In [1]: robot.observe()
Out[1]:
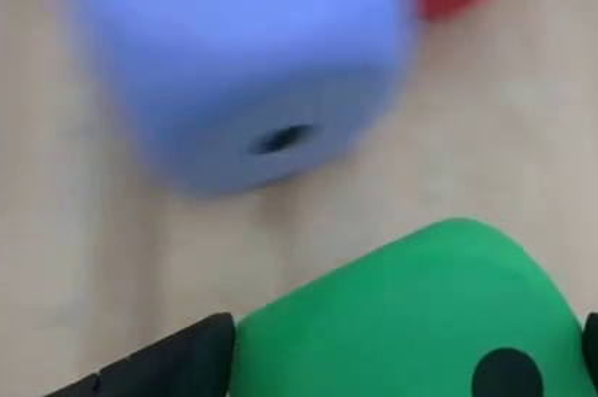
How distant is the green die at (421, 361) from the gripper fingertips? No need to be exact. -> 12 millimetres
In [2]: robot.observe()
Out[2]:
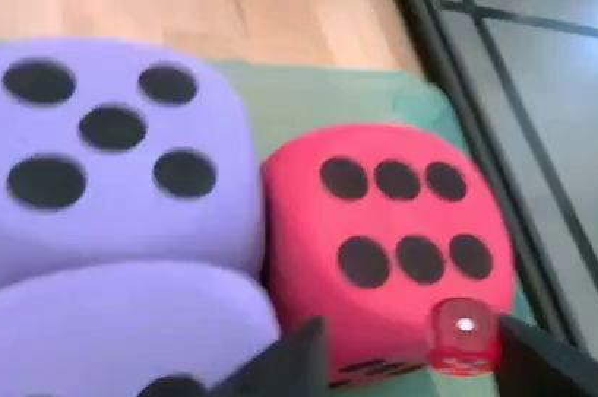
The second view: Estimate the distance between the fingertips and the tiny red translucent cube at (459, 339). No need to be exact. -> 17 millimetres
